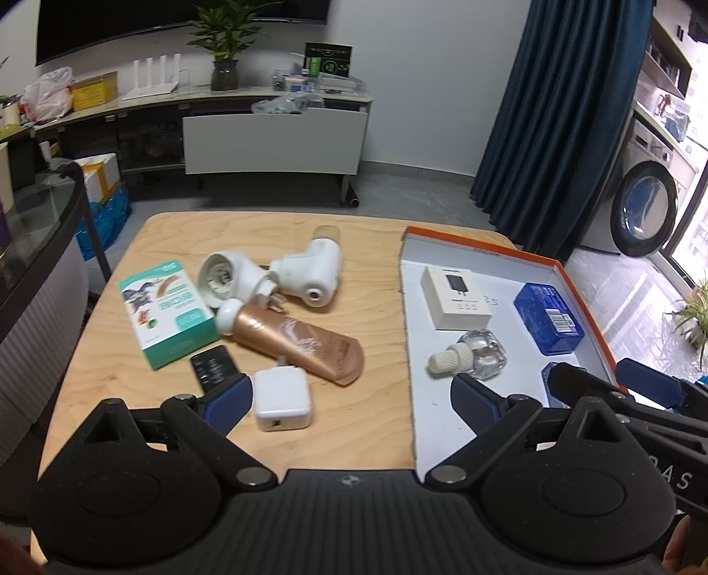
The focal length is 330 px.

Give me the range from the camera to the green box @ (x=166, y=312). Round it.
25 centimeters
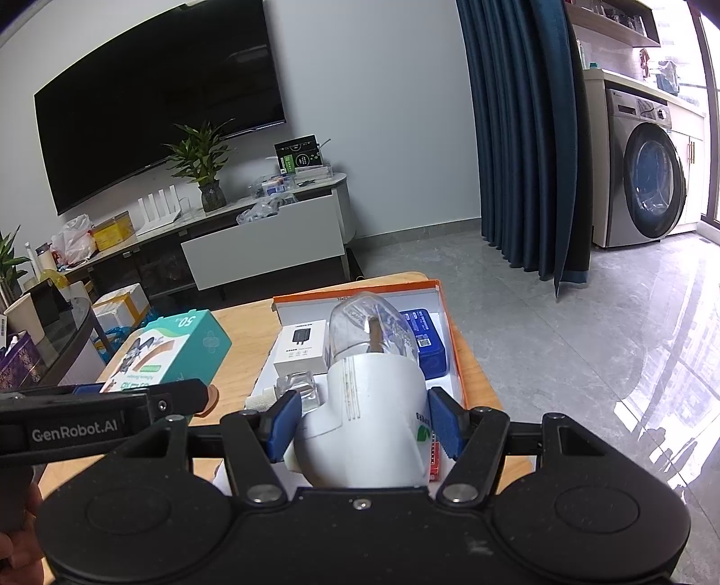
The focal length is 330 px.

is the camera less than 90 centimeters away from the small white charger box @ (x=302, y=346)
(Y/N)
Y
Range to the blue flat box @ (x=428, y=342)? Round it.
34 centimeters
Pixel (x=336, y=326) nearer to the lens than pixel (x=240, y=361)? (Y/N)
Y
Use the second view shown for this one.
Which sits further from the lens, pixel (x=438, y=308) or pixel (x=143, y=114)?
pixel (x=143, y=114)
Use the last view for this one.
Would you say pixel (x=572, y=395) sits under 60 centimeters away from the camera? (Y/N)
N
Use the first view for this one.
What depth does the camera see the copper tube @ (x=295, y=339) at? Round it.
27 centimeters
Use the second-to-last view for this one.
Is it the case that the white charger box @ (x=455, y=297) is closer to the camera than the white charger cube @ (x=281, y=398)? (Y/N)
N
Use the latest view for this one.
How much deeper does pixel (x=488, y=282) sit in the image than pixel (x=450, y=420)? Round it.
116 centimeters
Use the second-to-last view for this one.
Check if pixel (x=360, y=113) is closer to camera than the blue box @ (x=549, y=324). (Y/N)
N
